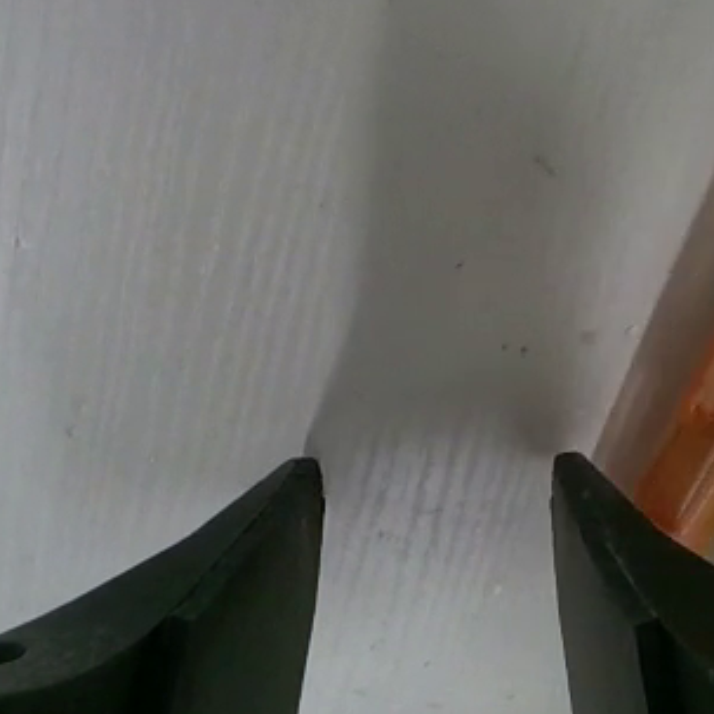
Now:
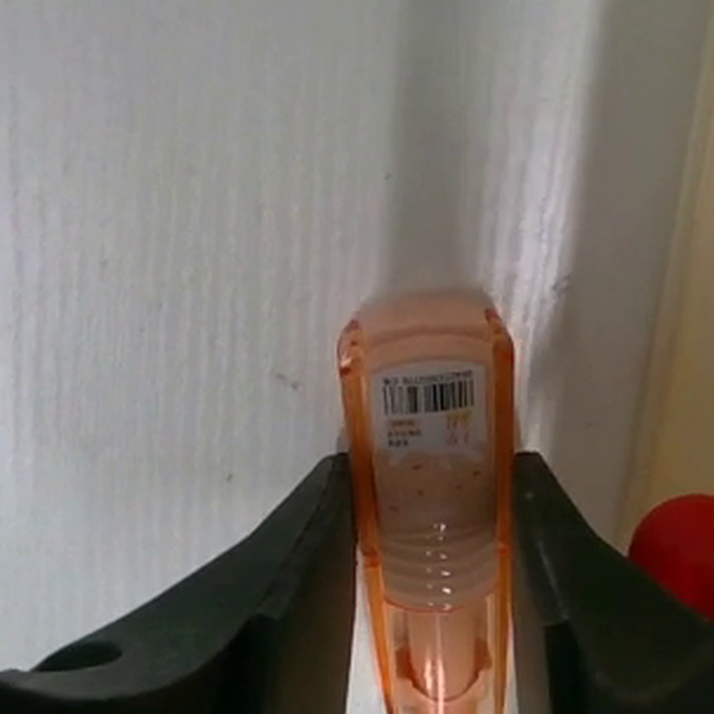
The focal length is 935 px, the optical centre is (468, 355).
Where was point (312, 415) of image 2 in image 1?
[557, 217]
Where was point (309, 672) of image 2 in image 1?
on the gripper
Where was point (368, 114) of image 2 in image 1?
out of view
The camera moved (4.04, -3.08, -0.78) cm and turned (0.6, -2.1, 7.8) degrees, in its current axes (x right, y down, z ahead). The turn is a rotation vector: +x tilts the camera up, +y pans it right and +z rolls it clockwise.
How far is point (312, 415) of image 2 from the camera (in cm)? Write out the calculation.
In image 1: (557, 217)
Lens distortion: small
Corrected for the turn = (557, 217) rotated by (-0.6, 2.1, -7.8) degrees = (572, 213)
Parallax in x = 572 − 312 = 260 px
Pixels from centre = 572 − 468 = 104 px
Depth = (focal length × move right − pixels from centre × move ahead) ÷ parallax = (935 × 4.04 − 104 × (-0.78)) ÷ 260 = (3777.4 − (-81.12)) ÷ 260 = 3858.52 ÷ 260 = 14.8 cm
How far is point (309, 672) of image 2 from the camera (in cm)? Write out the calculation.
In image 1: it moves with the camera, so can't triangulate
Depth ≈ 9.5 cm
